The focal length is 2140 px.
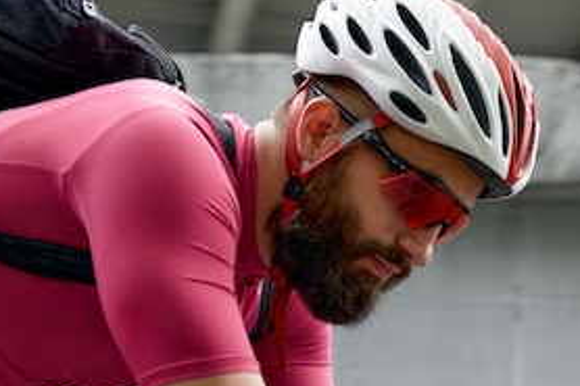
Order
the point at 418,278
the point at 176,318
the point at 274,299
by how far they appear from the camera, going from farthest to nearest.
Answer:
the point at 418,278, the point at 274,299, the point at 176,318

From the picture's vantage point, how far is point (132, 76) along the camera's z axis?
9.29 feet

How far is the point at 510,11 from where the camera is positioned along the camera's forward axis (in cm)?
2002

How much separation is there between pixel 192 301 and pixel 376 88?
1.36ft

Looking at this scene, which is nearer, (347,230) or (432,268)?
(347,230)

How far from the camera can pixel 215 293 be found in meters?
2.49

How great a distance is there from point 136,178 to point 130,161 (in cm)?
3

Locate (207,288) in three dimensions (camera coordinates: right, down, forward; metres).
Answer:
(-0.09, 0.11, 2.48)

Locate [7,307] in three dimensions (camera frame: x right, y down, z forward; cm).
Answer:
(-36, 15, 273)

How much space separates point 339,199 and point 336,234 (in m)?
0.05

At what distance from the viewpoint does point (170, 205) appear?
250 centimetres

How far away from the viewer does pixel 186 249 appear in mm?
2483

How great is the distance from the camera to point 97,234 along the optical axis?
2.52m

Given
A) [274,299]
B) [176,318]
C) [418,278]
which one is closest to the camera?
[176,318]

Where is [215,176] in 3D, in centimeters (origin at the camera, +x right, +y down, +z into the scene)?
(-9, -2, 257)

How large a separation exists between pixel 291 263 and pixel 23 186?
353mm

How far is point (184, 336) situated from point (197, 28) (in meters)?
18.4

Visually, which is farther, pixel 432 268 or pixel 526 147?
pixel 432 268

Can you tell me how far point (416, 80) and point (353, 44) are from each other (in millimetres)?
118

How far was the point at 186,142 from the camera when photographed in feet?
8.41

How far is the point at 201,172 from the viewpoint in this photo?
255cm

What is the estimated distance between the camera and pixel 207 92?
4.32 m

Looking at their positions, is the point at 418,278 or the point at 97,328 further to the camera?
the point at 418,278
